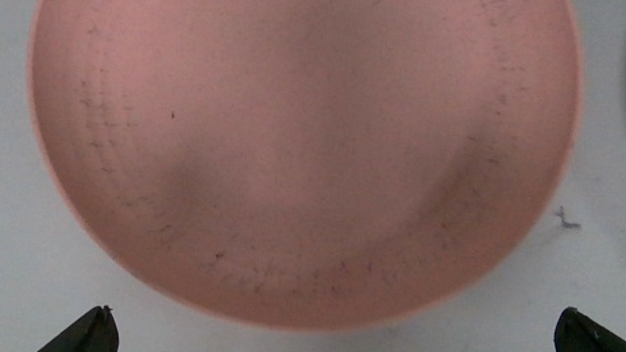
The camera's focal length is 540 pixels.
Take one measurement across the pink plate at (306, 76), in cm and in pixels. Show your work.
True size: about 21.9 cm
Edge pixels: (31, 98), (580, 98)
Size in the image = 580 - 31 = 549 px
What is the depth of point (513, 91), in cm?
23.6
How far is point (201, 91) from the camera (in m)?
0.240
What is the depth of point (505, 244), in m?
0.203
